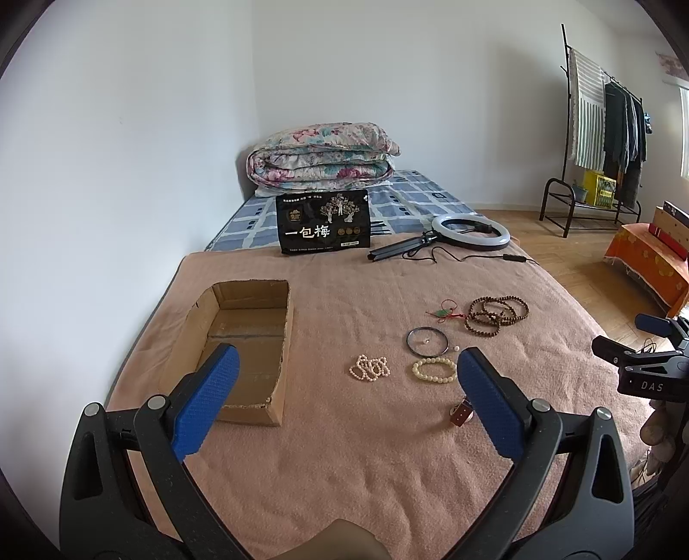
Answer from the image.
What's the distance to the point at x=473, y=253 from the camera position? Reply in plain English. The point at x=473, y=253 is at a depth of 25.5 in.
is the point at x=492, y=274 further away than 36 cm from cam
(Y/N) Y
